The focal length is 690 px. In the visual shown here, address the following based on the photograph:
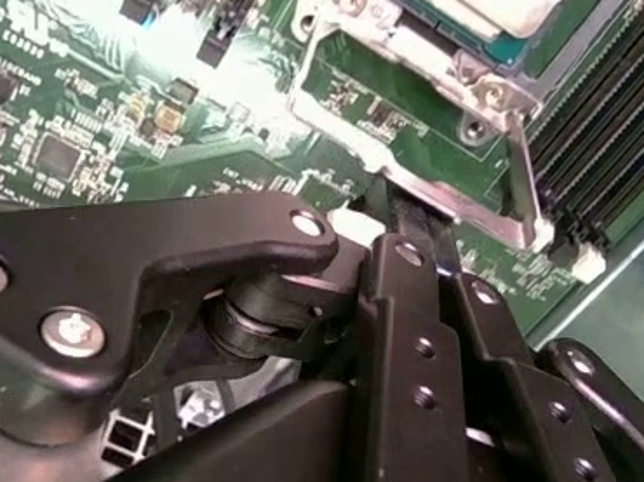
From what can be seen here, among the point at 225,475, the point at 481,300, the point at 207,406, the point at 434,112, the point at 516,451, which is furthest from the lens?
the point at 207,406

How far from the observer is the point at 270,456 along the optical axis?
7.6 centimetres

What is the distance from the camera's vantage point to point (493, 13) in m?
0.176

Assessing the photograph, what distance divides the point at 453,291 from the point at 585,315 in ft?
0.364

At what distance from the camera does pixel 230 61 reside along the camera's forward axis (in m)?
0.194

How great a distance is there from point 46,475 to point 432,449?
0.041 m

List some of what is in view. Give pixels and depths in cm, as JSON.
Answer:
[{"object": "socket", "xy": [343, 4], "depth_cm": 18.0}, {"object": "motherboard", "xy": [58, 72], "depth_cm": 19.8}]

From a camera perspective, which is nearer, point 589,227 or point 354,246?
point 354,246

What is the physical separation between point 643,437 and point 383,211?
7.0 cm

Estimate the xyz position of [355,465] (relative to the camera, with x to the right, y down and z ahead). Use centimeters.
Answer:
(0.4, 2.4, 7.4)

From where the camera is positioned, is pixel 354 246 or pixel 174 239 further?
pixel 354 246

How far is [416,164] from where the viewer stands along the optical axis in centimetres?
20.8

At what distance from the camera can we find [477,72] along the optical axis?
189 millimetres

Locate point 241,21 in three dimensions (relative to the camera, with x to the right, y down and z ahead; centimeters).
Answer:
(-2.1, -5.9, 18.6)

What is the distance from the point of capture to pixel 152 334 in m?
0.101

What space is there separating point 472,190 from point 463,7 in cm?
5.7

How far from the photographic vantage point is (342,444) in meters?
0.082

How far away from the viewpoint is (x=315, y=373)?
119 millimetres
